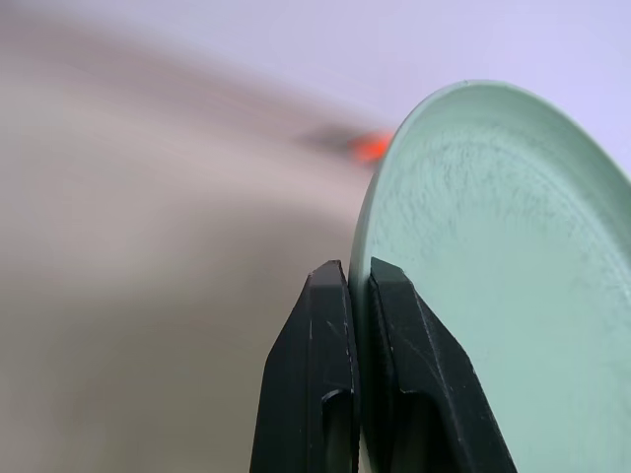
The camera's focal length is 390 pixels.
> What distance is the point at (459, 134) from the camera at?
around 6.0 inches
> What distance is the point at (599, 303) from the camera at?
around 7.2 inches
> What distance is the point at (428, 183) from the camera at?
around 5.4 inches
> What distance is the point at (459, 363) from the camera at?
around 2.5 inches
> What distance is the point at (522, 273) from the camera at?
around 6.1 inches
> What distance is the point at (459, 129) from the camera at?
around 6.0 inches
